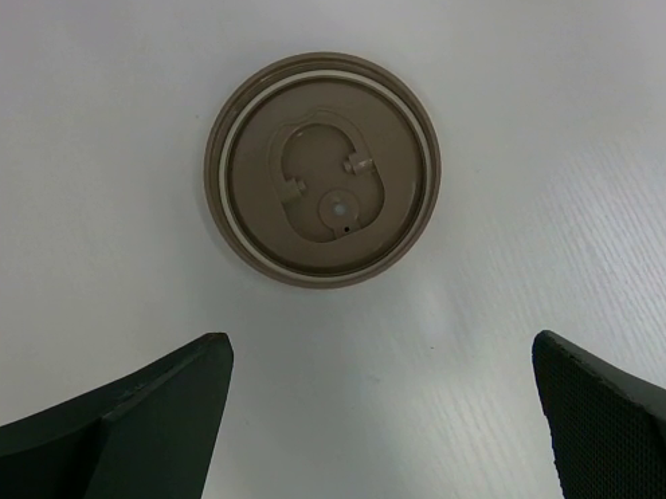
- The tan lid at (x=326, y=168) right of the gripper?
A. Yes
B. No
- B
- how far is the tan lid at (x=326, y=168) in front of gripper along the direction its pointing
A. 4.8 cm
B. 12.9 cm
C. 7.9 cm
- B
